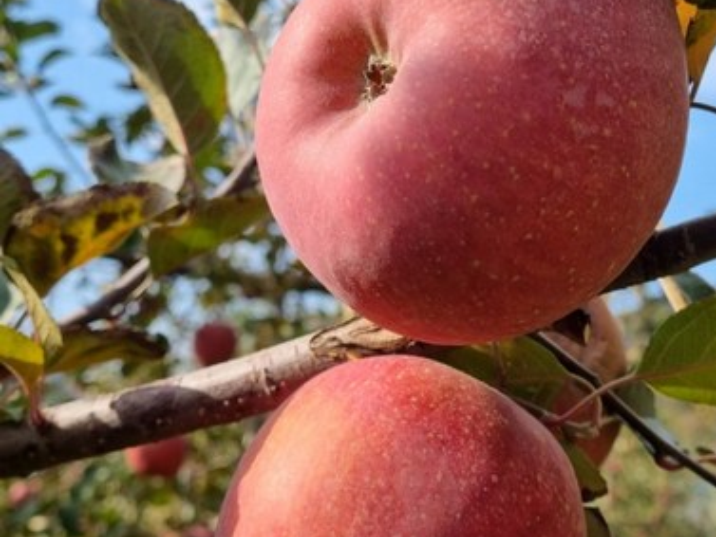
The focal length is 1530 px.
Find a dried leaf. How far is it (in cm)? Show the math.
Position in the image: (80, 228)
Edge pixels: (12, 257), (166, 190)
Apparent span = √((166 - 12)² + (257 - 190)²) = 168 px
True span ≈ 4.6 cm
Distance = focal length · true span / apparent span = 1530 · 4.6 / 168 = 41.9 cm
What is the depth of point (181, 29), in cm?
45.5
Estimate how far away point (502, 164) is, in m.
0.308
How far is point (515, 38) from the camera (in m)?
0.308
